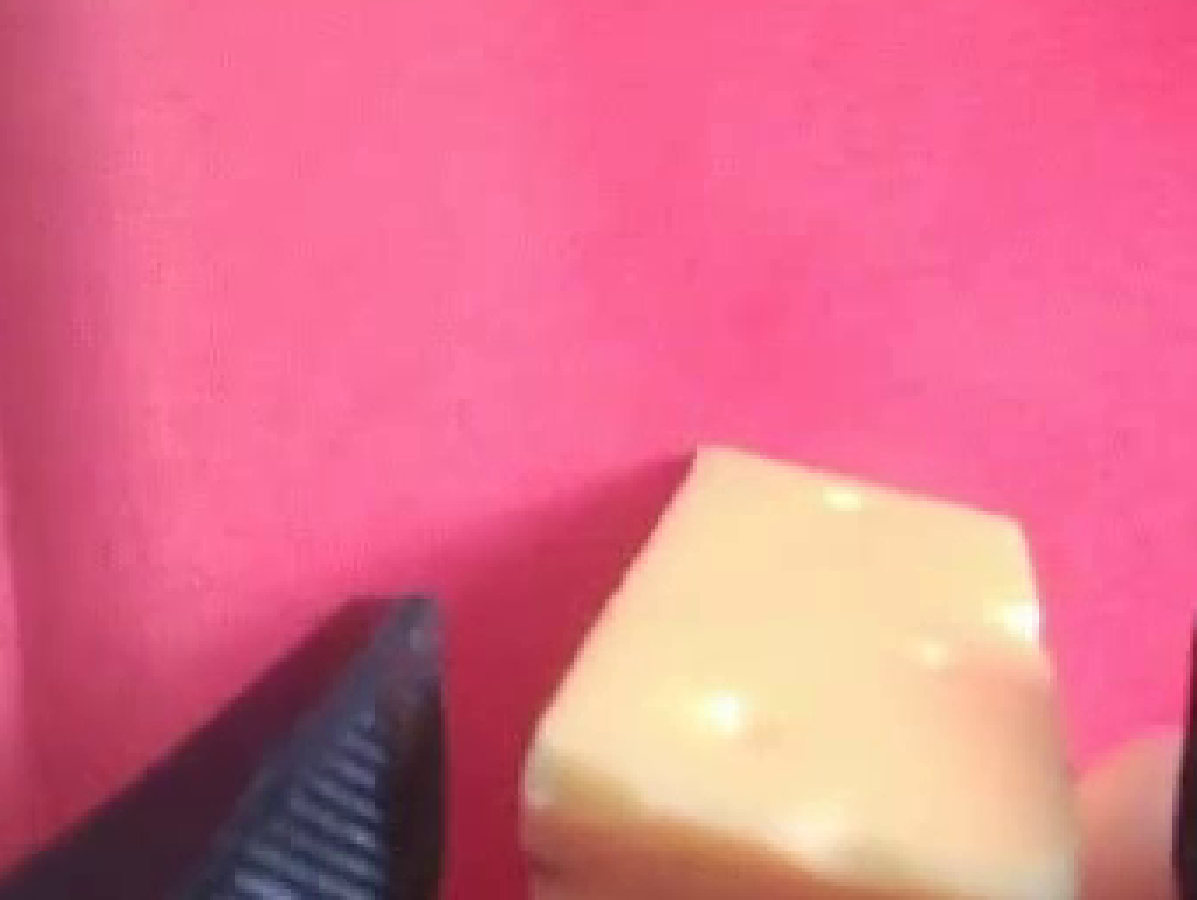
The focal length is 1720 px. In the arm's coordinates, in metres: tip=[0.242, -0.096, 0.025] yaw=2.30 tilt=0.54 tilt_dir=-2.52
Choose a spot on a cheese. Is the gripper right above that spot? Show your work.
Cheese: pixel (806, 807)
Spot straight below the gripper: (841, 728)
Error right in the picture ~ -0.003 m
Error up in the picture ~ -0.004 m
Picture right, in the arm's axes = (cos(yaw), sin(yaw)) = (cos(2.30), sin(2.30)) = (-0.666, 0.746)
Picture up, in the arm's axes = (-sin(yaw), cos(yaw)) = (-0.746, -0.666)
Move = error right * picture right + error up * picture up = -0.003 * (-0.666, 0.746) + (-0.004) * (-0.746, -0.666) = (0.005, 0.000) m
Goal = tip + move = (0.242, -0.096) + (0.005, 0.000) = (0.247, -0.096) m
Length of the move = sqrt(0.005**2 + 0.000**2) = 0.005 m
Lined up (within 0.02 m)? 0.005 < 0.02, so yes
